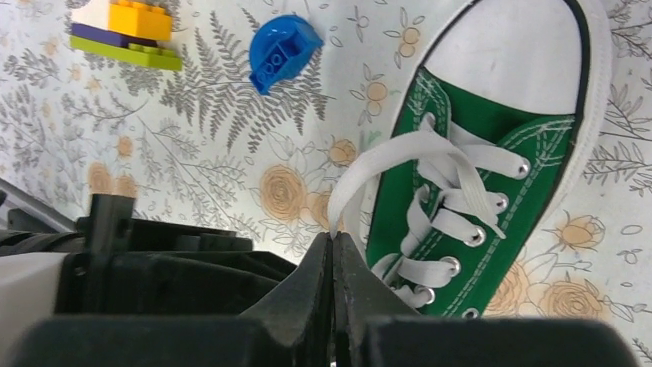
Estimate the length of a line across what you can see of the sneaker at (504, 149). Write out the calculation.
Actual size ≈ 8.9 cm
Edges: (409, 85), (567, 192)
Apparent size = √((567 - 409)² + (192 - 85)²) = 191 px
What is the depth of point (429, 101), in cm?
20.6
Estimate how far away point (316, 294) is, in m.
0.091
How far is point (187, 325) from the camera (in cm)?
3.4
